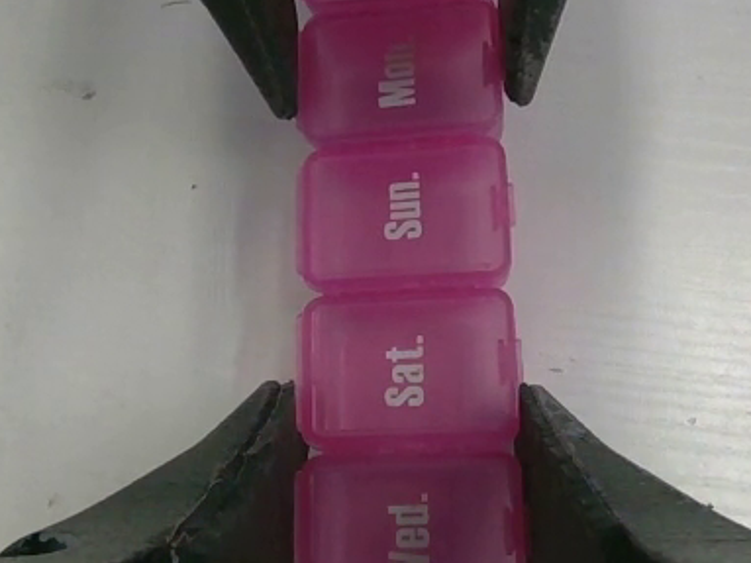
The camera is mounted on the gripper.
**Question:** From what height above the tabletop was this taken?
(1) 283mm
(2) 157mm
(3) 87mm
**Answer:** 2

